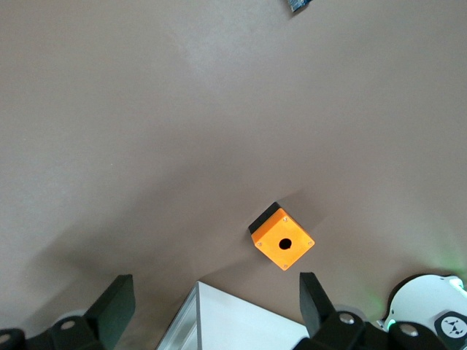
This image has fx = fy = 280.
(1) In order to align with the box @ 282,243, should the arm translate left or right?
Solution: Right.
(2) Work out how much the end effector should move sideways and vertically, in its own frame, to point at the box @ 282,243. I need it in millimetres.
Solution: Right by 94 millimetres and down by 89 millimetres.
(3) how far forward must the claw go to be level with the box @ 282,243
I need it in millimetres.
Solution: Roughly 303 millimetres.
